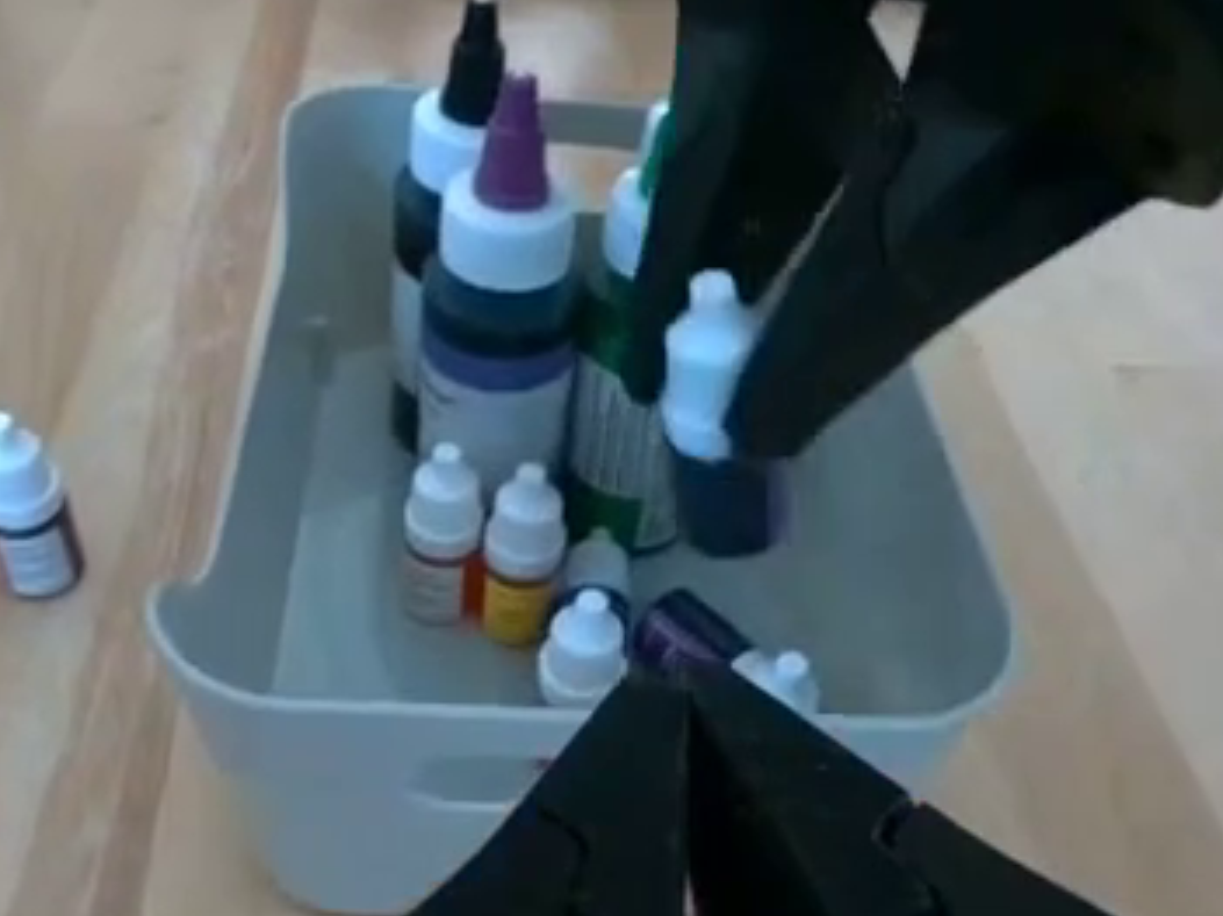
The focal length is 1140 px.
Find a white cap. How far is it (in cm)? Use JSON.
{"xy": [12, 468], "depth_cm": 24.1}
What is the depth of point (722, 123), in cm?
16.4
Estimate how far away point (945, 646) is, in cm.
20.5
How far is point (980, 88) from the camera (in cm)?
13.9
